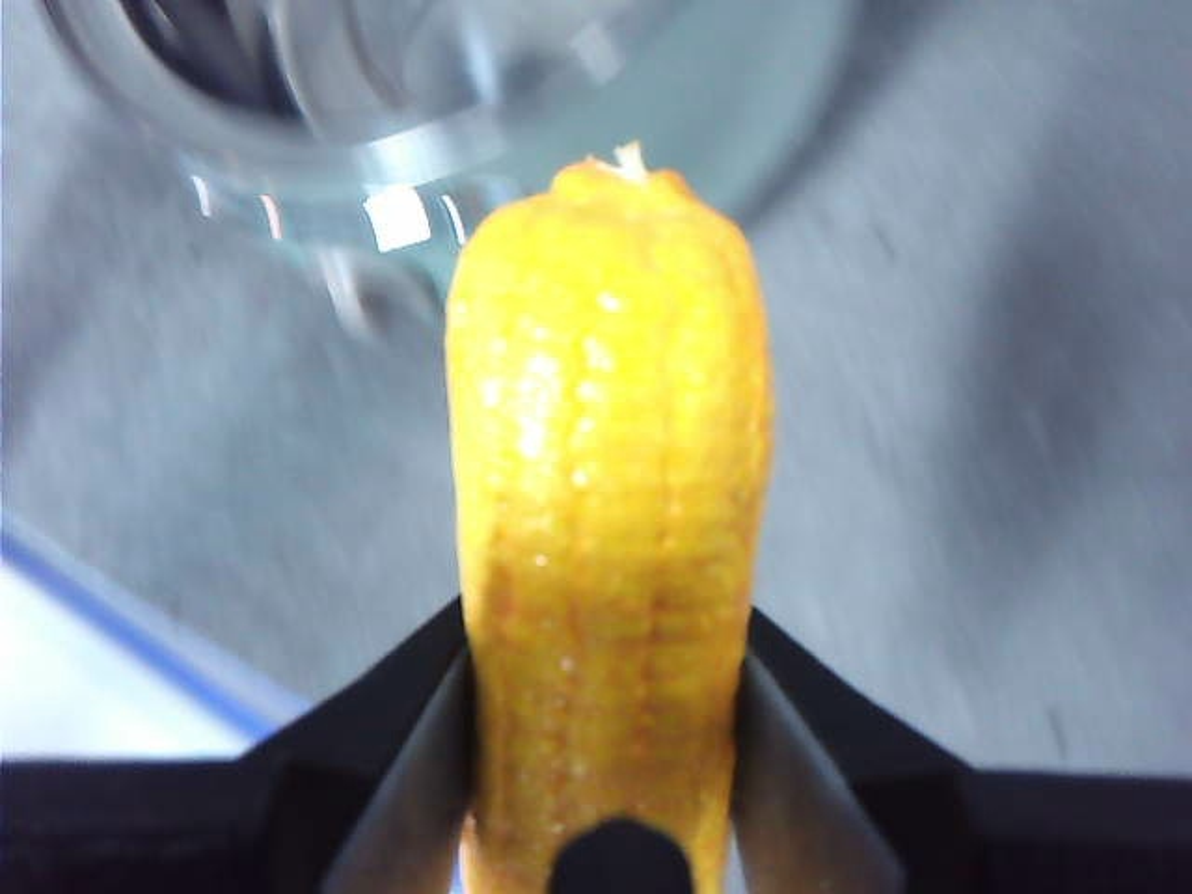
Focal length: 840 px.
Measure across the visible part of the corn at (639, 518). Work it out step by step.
Real size ≈ 3.6 cm
Edge pixels: (457, 518), (758, 518)
Size in the image = 758 − 457 = 301 px
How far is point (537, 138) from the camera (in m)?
0.198
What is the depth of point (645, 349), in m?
0.088
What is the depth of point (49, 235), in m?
0.421
